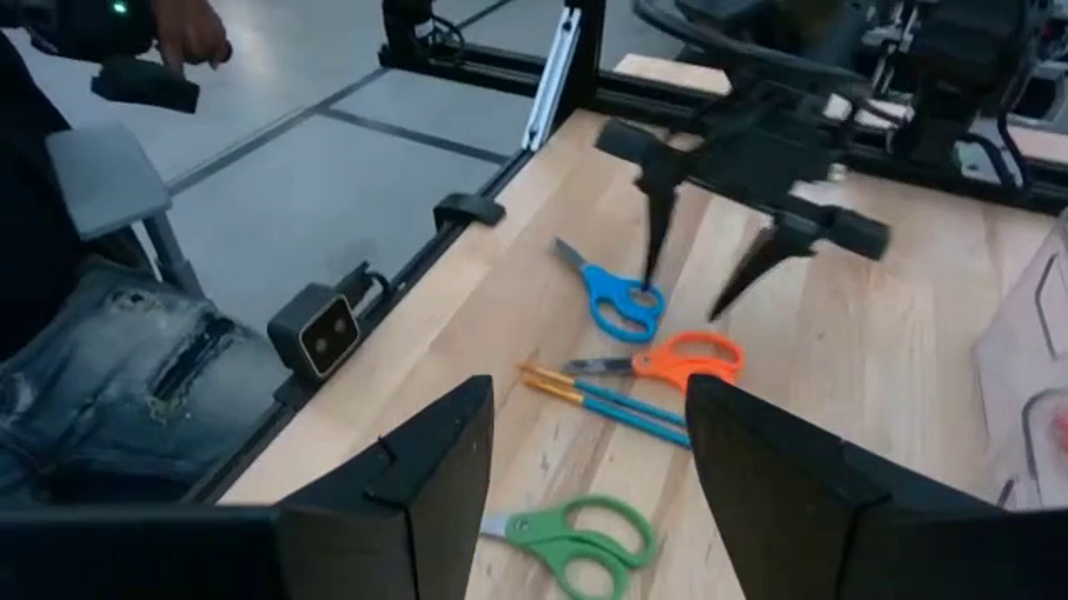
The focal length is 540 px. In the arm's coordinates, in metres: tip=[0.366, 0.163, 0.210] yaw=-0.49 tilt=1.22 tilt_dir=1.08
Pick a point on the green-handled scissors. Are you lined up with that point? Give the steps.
Green-handled scissors: pixel (539, 532)
Spot straight below the gripper: below the image
Offset right in the image ≈ -0.010 m
Offset up in the image ≈ 0.066 m
Image right, in the arm's axes = (cos(yaw), sin(yaw)) = (cos(-0.49), sin(-0.49)) = (0.882, -0.471)
Image up, in the arm's axes = (-sin(yaw), cos(yaw)) = (0.471, 0.882)
Move = offset right · image right + offset up · image up = -0.010 · (0.882, -0.471) + 0.066 · (0.471, 0.882) = (0.022, 0.063) m
New position = tip + move = (0.366, 0.163) + (0.022, 0.063) = (0.388, 0.226) m
Distance to move = √(0.022² + 0.063²) = 0.067 m
Lined up (within 0.02 m)? 0.067 ≥ 0.02, so no
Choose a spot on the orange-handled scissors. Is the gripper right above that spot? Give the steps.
Orange-handled scissors: pixel (670, 364)
Spot straight below the gripper: below the image
Offset right in the image ≈ 0.077 m
Offset up in the image ≈ 0.178 m
Image right, in the arm's axes = (cos(yaw), sin(yaw)) = (cos(-0.49), sin(-0.49)) = (0.882, -0.471)
Image up, in the arm's axes = (-sin(yaw), cos(yaw)) = (0.471, 0.882)
Move = offset right · image right + offset up · image up = 0.077 · (0.882, -0.471) + 0.178 · (0.471, 0.882) = (0.152, 0.121) m
New position = tip + move = (0.366, 0.163) + (0.152, 0.121) = (0.518, 0.284) m
Distance to move = √(0.152² + 0.121²) = 0.194 m
Lined up (within 0.02 m)? 0.194 ≥ 0.02, so no
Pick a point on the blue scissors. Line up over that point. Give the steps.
Blue scissors: pixel (613, 290)
Spot straight below the gripper: below the image
Offset right in the image ≈ 0.046 m
Offset up in the image ≈ 0.247 m
Image right, in the arm's axes = (cos(yaw), sin(yaw)) = (cos(-0.49), sin(-0.49)) = (0.882, -0.471)
Image up, in the arm's axes = (-sin(yaw), cos(yaw)) = (0.471, 0.882)
Move = offset right · image right + offset up · image up = 0.046 · (0.882, -0.471) + 0.247 · (0.471, 0.882) = (0.157, 0.196) m
New position = tip + move = (0.366, 0.163) + (0.157, 0.196) = (0.523, 0.359) m
Distance to move = √(0.157² + 0.196²) = 0.251 m
Lined up already (within 0.02 m)? 0.251 ≥ 0.02, so no
